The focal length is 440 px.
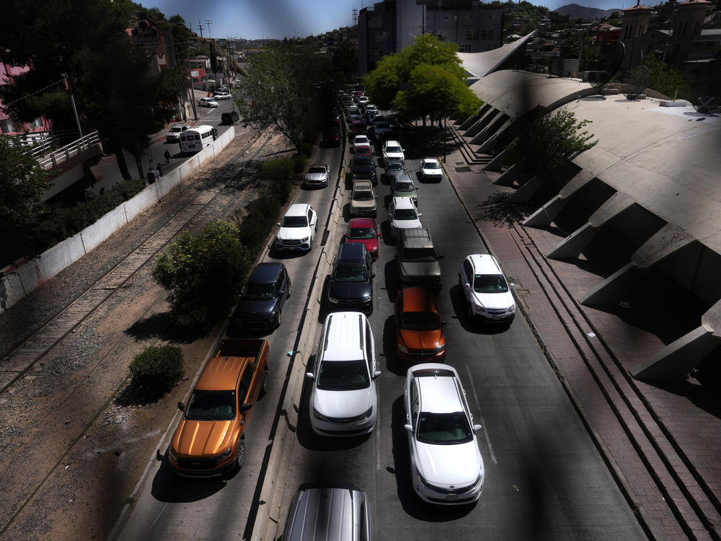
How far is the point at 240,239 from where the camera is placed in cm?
2298

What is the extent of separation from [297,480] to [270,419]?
2511 mm

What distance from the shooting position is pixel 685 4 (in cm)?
7500

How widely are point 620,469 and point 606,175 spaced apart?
16527 millimetres

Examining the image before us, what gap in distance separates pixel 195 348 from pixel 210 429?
5952 mm

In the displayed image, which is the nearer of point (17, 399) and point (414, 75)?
point (17, 399)

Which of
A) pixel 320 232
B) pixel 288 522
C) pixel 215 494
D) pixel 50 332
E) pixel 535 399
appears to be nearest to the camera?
pixel 288 522

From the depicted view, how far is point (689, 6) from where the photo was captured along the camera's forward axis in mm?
74375

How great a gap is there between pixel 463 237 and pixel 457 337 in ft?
33.0

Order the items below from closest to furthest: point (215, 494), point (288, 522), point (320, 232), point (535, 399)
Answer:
point (288, 522)
point (215, 494)
point (535, 399)
point (320, 232)

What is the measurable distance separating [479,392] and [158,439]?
33.1 ft

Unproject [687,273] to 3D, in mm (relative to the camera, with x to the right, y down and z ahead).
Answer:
(13215, 131, 17703)

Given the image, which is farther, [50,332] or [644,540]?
[50,332]

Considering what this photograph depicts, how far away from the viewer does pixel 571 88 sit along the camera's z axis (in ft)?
117

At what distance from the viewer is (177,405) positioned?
1409cm

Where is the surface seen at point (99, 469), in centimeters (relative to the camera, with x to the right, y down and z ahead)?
(-707, 539, 1185)

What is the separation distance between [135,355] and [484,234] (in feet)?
63.3

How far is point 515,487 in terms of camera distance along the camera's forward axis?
11250mm

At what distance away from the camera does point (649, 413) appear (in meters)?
13.2

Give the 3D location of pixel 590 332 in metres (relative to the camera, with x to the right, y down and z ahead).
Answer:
(8.91, 2.39, 17.00)

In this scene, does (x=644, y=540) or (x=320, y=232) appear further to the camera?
(x=320, y=232)

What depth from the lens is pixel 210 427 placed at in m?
11.7

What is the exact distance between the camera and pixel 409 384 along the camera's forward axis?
13562 millimetres
